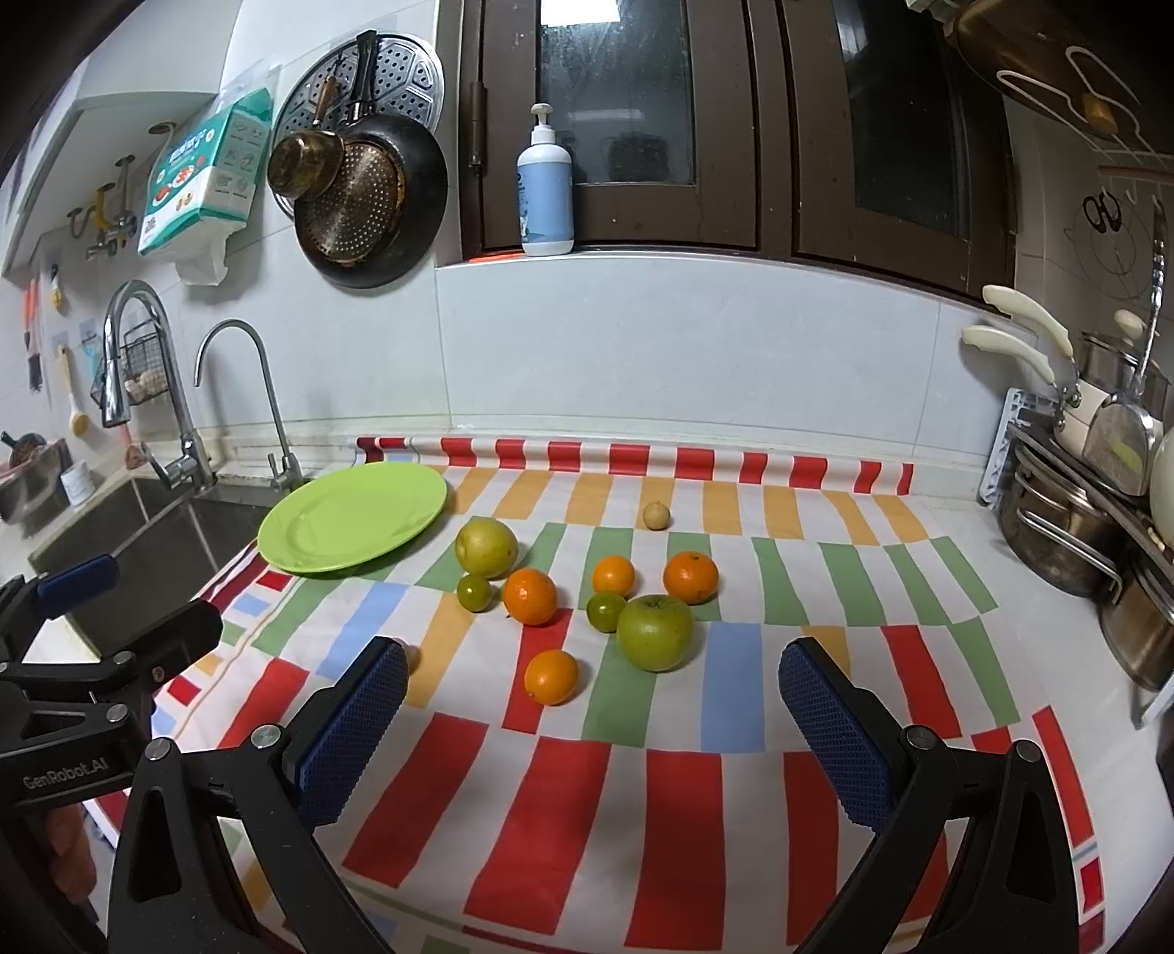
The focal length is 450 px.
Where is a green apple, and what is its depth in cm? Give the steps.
Position in the image: (655, 633)
Endpoints: (648, 672), (661, 594)
Size in the image = sqrt((661 - 648)**2 + (672 - 594)**2) = 79 px
Actual size ~ 5.0 cm
Distance from the camera = focal length * actual size / size in the image = 450 * 5.0 / 79 = 28.5 cm
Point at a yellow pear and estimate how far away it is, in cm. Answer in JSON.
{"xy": [486, 547], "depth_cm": 34.6}
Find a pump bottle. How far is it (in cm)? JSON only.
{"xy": [545, 195], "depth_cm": 40.7}
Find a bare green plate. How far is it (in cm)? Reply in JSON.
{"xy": [353, 518], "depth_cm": 44.7}
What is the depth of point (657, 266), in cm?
42.8
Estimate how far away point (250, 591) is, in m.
0.335
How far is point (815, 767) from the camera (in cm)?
20.7
